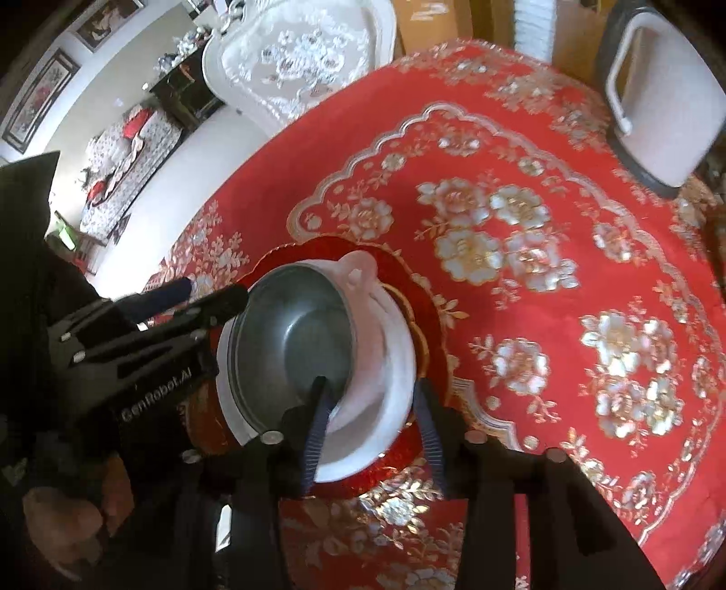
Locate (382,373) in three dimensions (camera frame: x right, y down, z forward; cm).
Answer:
(0.7, 3.4, 15.5)

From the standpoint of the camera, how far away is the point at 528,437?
18.2cm

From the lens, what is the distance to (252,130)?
171.2cm

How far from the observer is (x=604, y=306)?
0.19m

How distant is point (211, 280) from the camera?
0.31 metres

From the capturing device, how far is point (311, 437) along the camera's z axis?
8.7cm

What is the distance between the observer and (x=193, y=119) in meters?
2.02

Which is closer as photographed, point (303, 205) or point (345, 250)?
point (345, 250)

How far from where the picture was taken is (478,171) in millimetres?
254

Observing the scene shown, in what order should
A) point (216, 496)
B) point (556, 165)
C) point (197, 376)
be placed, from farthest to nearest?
1. point (556, 165)
2. point (197, 376)
3. point (216, 496)

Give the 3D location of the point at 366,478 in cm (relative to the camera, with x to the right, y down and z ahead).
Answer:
(-0.2, 11.2, 16.5)

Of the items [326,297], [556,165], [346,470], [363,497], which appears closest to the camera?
[346,470]

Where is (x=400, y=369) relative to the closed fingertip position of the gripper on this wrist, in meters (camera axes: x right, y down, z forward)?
(0.016, -0.003, 0.029)

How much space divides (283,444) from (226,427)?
163 mm

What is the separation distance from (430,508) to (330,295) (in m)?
0.19

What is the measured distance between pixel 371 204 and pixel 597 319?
0.25m

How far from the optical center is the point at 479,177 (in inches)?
9.93

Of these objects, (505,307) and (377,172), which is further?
(377,172)

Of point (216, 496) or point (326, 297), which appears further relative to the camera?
point (326, 297)

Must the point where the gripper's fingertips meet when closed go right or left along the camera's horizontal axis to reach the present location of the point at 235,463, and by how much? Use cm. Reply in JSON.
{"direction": "left", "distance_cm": 4.2}

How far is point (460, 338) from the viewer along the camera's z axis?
0.22m

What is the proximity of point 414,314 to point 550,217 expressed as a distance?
179 mm

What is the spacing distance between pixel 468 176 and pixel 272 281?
8.73 inches

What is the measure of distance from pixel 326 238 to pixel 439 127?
21.9 centimetres

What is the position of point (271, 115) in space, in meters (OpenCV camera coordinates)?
(-0.275, -0.544, 0.599)

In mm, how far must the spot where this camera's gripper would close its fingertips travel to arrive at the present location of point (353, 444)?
46

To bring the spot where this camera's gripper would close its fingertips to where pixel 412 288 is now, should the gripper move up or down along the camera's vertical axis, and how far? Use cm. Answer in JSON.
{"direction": "up", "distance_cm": 5.3}
